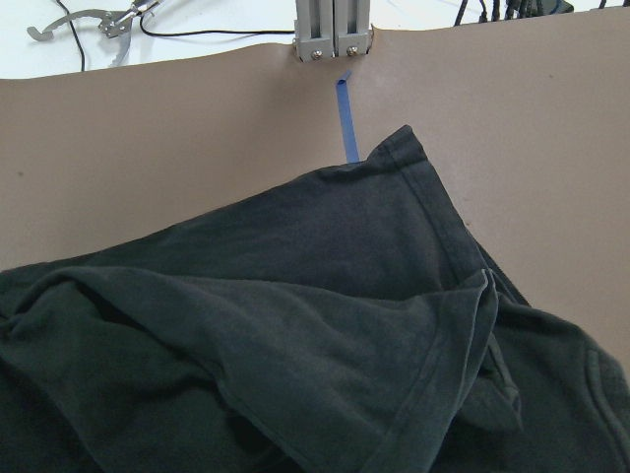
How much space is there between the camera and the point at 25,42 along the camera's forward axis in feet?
2.047

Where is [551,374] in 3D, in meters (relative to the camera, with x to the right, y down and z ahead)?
(0.140, 0.083, 0.270)

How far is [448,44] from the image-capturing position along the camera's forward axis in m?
0.426

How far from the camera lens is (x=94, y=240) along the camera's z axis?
1.135ft

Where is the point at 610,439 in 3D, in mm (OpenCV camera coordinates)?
(160, 111, 246)

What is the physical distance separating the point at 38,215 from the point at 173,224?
111 millimetres

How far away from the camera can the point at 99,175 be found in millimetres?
376

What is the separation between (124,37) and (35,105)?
0.787 ft

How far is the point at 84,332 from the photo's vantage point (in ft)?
0.781

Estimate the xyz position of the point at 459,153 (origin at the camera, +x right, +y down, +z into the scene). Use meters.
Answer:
(0.115, -0.066, 0.367)

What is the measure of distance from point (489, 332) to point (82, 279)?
23.0 centimetres

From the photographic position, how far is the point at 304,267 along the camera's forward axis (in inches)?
12.47

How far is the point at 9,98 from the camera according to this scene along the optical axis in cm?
42.4

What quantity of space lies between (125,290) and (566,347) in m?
0.256

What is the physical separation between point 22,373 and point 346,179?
0.824 ft

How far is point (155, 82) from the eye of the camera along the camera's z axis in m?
0.424

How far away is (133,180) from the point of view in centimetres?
37.1

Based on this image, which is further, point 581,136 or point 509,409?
point 581,136

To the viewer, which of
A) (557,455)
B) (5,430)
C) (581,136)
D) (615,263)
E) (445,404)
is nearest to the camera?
(445,404)

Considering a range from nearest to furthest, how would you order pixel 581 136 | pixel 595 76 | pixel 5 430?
1. pixel 5 430
2. pixel 581 136
3. pixel 595 76

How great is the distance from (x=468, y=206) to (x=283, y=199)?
0.139m

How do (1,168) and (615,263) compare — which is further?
(1,168)

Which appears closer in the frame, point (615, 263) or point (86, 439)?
point (86, 439)
